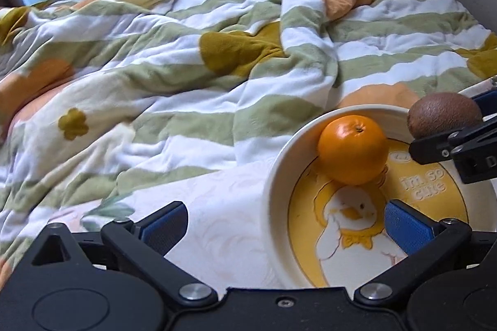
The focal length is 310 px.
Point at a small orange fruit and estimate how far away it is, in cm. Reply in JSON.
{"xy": [353, 146], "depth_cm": 22.3}
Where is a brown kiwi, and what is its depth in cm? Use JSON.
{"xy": [444, 111], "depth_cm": 18.8}
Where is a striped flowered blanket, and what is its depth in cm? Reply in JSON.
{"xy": [179, 66], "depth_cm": 55.3}
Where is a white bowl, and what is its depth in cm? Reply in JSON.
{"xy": [298, 154], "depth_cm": 24.7}
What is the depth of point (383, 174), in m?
0.256
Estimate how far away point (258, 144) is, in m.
0.440
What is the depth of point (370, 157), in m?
0.223
